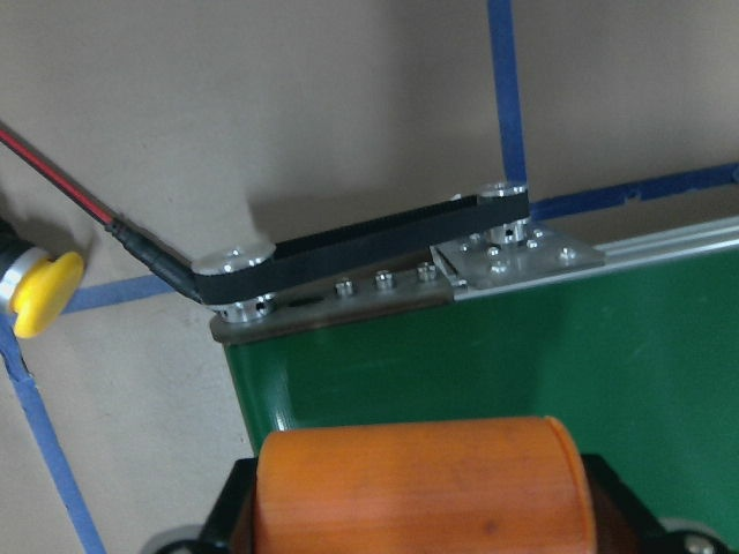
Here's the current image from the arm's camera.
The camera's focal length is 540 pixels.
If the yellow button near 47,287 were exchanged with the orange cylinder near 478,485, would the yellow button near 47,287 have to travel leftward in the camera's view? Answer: No.
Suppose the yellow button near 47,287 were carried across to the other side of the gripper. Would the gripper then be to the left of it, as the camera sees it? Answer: Yes.
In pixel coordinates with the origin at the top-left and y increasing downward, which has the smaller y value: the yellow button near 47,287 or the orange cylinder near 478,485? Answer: The yellow button.
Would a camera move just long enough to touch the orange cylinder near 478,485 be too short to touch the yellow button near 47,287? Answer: Yes.
